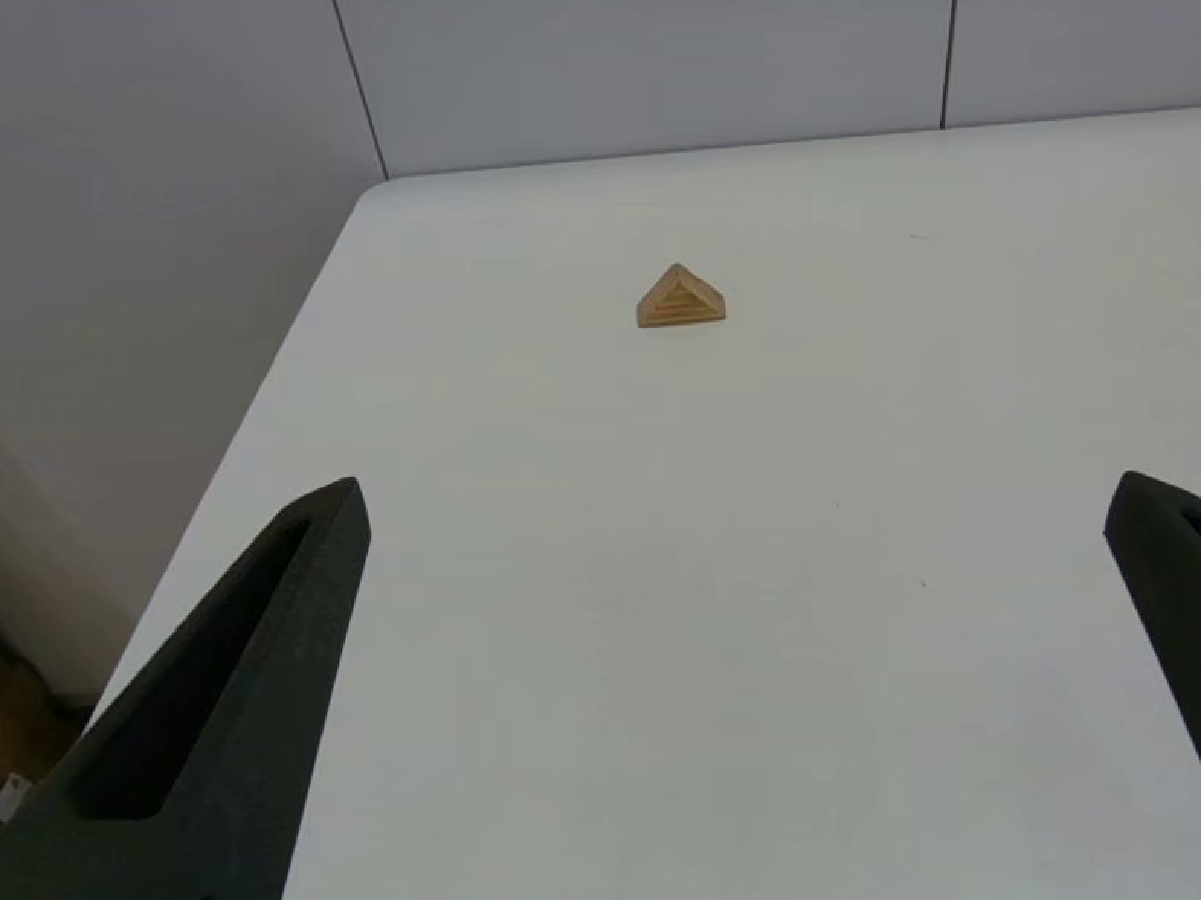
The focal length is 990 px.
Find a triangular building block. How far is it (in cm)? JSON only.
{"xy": [681, 298], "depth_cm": 52.7}
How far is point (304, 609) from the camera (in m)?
0.094
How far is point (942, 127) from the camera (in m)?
0.689
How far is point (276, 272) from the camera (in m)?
0.763
